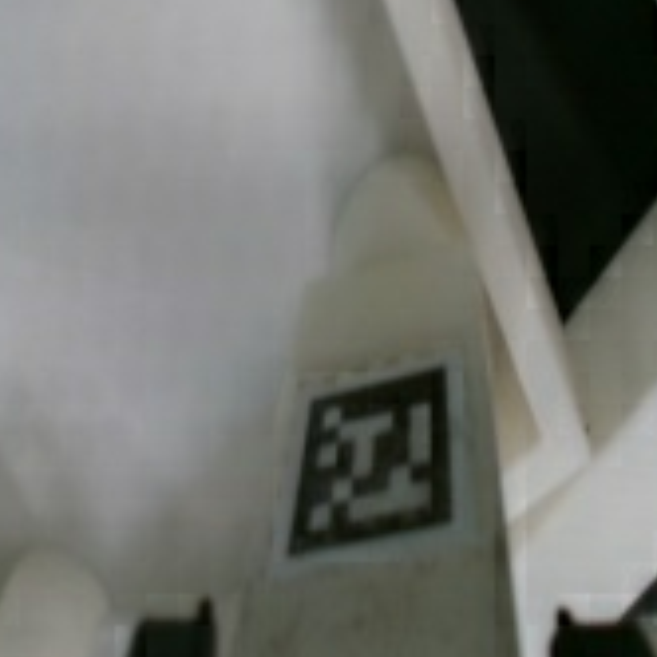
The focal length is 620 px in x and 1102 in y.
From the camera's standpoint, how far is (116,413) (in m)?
0.160

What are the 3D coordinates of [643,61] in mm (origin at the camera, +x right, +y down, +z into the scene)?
(62, -29, 122)

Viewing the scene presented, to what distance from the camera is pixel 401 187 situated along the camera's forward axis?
0.129 meters

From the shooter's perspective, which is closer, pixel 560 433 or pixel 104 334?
pixel 560 433

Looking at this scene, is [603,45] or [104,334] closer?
[603,45]

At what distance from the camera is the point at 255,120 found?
0.135 m

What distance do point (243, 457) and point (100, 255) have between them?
44mm

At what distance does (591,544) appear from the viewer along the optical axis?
123 millimetres

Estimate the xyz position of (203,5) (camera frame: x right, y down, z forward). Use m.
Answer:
(-0.026, -0.037, 0.130)

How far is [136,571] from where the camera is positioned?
0.566 feet

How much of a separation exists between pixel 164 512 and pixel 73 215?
4.9 centimetres

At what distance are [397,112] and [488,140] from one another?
0.082 ft

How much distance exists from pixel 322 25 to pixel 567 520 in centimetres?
7.4

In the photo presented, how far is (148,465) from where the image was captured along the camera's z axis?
6.41 inches

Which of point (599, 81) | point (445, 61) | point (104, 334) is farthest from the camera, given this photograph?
point (104, 334)

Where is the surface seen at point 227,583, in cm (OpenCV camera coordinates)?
(-2.7, 3.9, 17.0)

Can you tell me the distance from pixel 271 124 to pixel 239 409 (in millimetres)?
42

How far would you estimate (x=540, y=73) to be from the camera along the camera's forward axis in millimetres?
125

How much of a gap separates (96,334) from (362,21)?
78 millimetres

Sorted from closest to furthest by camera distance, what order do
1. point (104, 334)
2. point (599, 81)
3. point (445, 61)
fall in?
point (445, 61) < point (599, 81) < point (104, 334)

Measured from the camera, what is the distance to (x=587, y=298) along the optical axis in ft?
0.443

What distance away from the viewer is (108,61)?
136 mm
